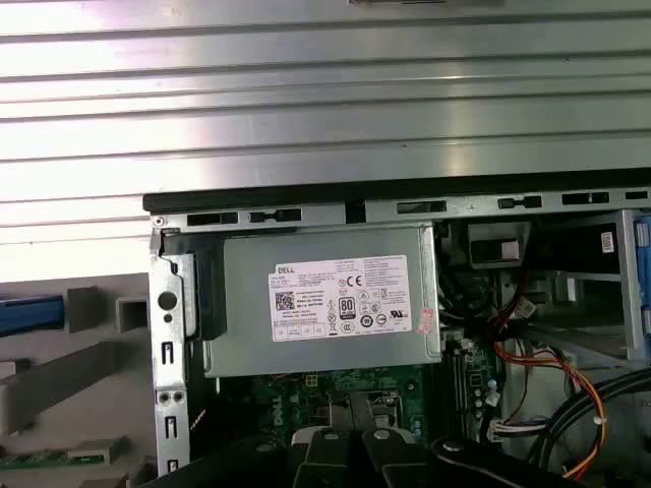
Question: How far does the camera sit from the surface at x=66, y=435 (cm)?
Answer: 36.3 cm

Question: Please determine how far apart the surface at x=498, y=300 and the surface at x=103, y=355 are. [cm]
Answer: 35.8 cm

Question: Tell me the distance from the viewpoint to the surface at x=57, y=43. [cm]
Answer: 38.1 cm

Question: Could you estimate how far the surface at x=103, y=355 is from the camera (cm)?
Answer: 35.0 cm

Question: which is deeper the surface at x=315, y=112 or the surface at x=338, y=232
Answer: The surface at x=315, y=112

